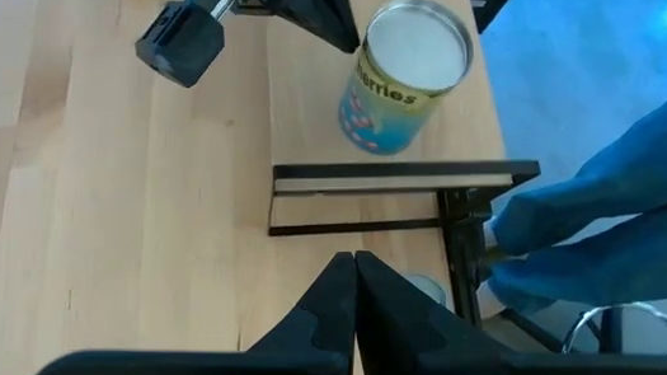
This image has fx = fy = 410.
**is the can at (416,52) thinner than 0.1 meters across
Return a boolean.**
true

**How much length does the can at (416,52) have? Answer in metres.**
0.112

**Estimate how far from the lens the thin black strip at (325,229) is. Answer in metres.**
0.459

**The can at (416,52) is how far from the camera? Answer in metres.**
0.250

